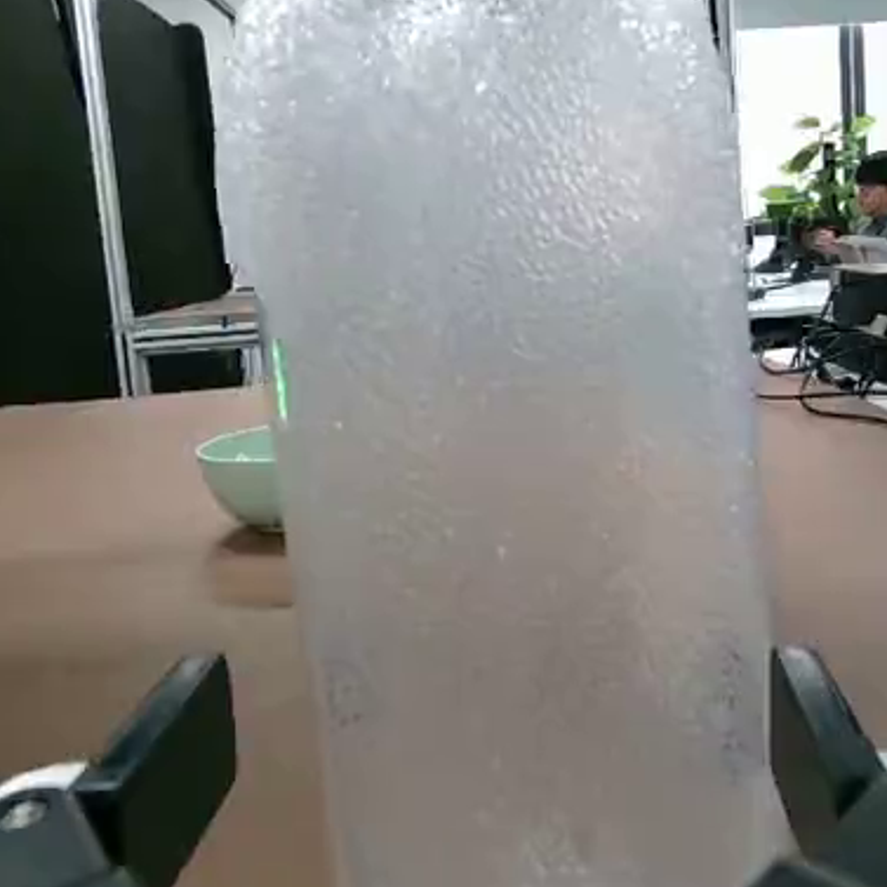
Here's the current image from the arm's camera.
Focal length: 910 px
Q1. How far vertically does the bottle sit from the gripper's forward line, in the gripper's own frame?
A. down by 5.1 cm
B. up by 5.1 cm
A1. B. up by 5.1 cm

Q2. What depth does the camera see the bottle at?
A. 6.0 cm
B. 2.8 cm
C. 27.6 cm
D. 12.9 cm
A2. D. 12.9 cm

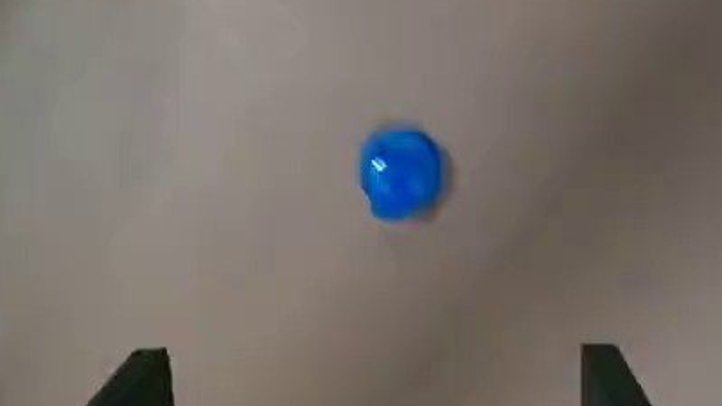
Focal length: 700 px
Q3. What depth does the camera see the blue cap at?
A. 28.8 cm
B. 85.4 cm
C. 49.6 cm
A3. C. 49.6 cm

